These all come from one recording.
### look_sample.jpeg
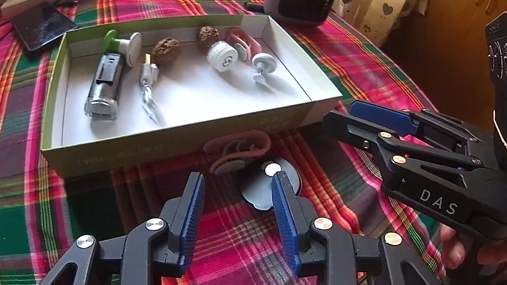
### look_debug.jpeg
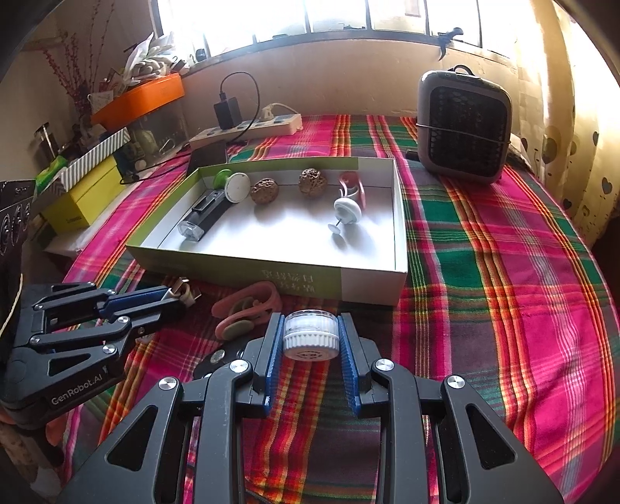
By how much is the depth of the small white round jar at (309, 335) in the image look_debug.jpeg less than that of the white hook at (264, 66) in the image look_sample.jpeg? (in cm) 13.6cm
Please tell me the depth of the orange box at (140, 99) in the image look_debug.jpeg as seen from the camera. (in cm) roughly 34.8cm
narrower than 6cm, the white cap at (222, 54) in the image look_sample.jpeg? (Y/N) Y
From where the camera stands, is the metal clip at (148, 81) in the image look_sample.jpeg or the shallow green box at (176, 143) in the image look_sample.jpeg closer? the shallow green box
